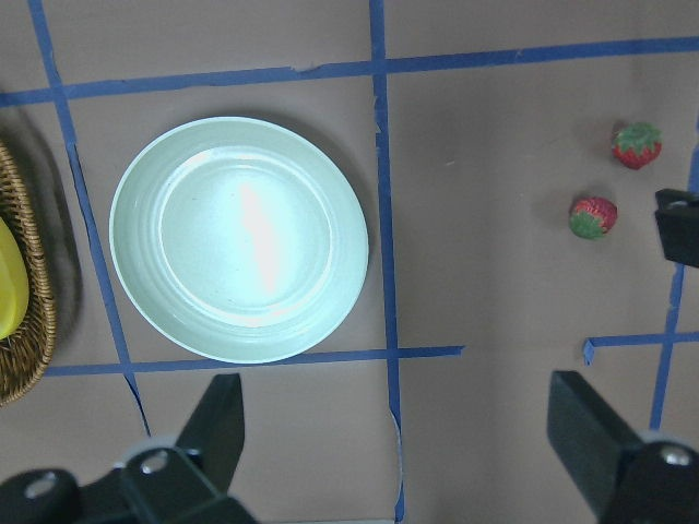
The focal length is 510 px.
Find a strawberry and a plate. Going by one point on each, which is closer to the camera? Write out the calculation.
Strawberry: pixel (637, 142), depth ≈ 35.6 cm
Plate: pixel (238, 242), depth ≈ 40.7 cm
Depths: 35.6 < 40.7
Closer: strawberry
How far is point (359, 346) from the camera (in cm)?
44.5
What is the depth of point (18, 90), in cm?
37.6
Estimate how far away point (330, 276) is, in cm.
41.1
